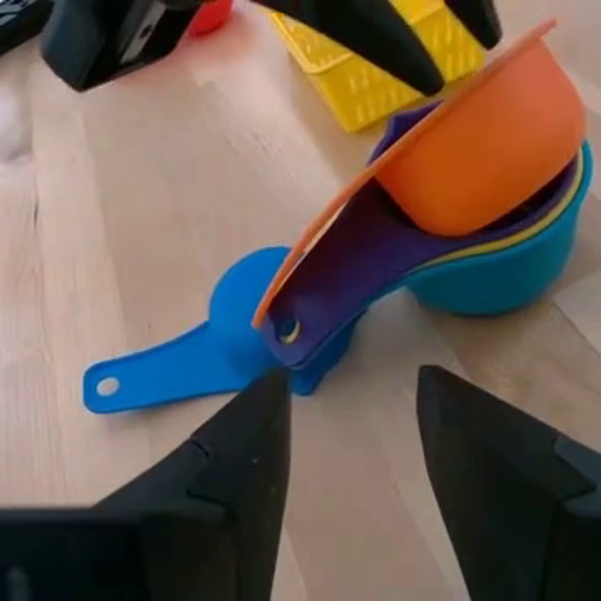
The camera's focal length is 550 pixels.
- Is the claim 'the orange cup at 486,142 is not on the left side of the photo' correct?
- yes
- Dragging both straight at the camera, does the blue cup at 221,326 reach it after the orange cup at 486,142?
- yes
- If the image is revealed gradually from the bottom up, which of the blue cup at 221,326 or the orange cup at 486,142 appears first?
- the blue cup
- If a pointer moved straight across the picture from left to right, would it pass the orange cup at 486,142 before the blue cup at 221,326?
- no
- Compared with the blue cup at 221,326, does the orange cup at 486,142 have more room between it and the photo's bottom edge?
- yes
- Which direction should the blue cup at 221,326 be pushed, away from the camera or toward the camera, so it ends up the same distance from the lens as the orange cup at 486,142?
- toward the camera
